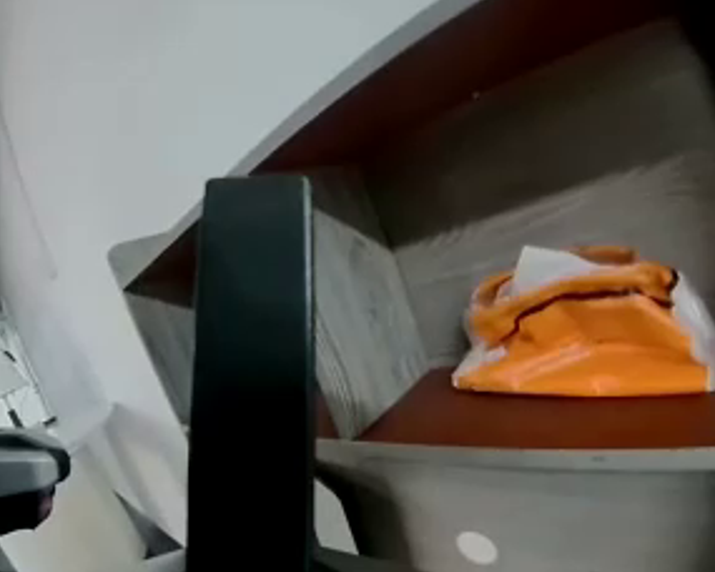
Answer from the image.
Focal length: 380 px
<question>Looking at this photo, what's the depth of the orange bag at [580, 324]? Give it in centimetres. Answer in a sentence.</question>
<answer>In this image, the depth of the orange bag at [580, 324] is roughly 22.4 centimetres.</answer>
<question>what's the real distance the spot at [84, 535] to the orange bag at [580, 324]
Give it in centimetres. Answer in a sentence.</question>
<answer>distance from the spot at [84, 535] to the orange bag at [580, 324] is roughly 114.9 centimetres</answer>
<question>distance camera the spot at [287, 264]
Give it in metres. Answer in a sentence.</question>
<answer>The spot at [287, 264] is at a depth of 0.090 metres.</answer>
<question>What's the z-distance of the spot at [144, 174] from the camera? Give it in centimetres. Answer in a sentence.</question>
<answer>Relative to the camera, the spot at [144, 174] sits at a depth of 58.1 centimetres.</answer>
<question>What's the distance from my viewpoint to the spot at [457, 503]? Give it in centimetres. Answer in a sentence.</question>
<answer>The range from the camera to the spot at [457, 503] is 38.1 centimetres.</answer>
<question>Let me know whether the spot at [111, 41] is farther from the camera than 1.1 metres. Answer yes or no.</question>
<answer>no</answer>
